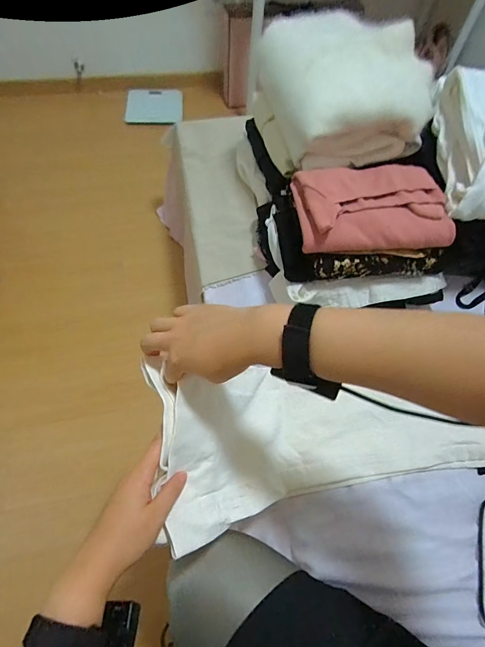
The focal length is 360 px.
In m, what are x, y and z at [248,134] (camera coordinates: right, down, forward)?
(0.014, -0.455, 0.867)

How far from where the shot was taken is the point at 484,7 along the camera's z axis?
153.8 centimetres

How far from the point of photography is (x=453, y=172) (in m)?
0.595

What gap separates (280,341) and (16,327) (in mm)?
1093

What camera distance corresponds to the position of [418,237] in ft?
1.838

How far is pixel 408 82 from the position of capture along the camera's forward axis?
62.3 cm

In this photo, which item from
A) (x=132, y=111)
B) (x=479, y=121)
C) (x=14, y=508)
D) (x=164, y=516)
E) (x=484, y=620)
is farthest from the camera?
(x=132, y=111)

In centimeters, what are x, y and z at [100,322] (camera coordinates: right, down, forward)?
(-47.4, -0.2, 119.1)

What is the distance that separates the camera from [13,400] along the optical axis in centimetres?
105.0

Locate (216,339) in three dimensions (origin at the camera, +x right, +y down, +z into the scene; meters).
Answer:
(-0.025, 0.016, 0.341)

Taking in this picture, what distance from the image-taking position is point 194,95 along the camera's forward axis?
185.8 cm

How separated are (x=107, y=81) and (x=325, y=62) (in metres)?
1.615

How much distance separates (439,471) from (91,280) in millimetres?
1138

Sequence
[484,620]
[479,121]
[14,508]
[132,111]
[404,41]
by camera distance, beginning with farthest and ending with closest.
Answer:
[132,111]
[14,508]
[404,41]
[479,121]
[484,620]

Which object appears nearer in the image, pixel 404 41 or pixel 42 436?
pixel 404 41

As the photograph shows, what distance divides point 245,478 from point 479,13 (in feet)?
6.991

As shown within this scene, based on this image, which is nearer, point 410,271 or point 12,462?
point 410,271

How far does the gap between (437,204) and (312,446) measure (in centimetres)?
43.3

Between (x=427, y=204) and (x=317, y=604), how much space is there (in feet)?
2.000

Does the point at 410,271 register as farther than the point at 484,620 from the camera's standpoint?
Yes

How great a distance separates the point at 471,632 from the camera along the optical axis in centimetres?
45.3

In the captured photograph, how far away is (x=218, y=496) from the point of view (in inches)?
16.98

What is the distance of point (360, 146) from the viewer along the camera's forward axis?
635 millimetres
